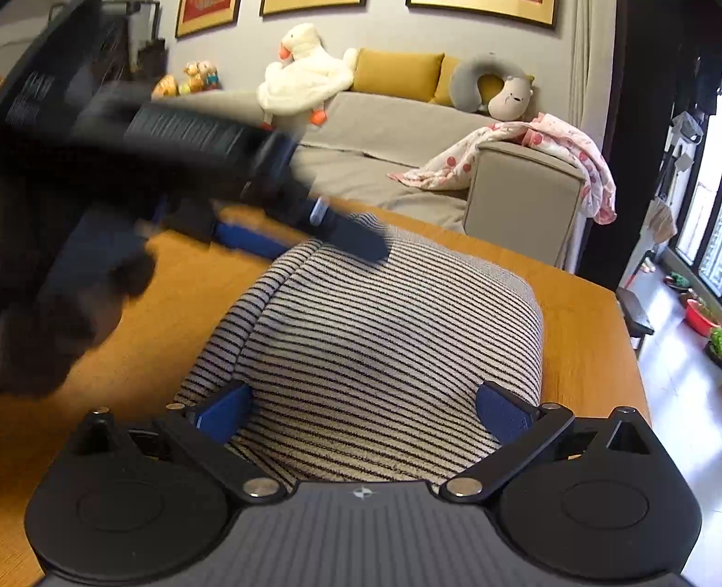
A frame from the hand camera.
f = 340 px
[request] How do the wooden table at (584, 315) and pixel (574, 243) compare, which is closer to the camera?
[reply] The wooden table at (584, 315) is nearer.
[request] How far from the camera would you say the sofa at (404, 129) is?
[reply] I'd say 1294 mm.
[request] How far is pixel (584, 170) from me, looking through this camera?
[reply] The camera is 665 mm from pixel (584, 170).
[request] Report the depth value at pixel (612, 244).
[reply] 1022 mm from the camera.
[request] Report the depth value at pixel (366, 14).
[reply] Roughly 1316 mm.
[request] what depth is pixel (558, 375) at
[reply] About 237 mm.
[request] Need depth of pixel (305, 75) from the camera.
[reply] Roughly 1409 mm from the viewpoint.
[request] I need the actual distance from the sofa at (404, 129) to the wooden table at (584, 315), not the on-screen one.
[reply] Roughly 1192 mm in a straight line.
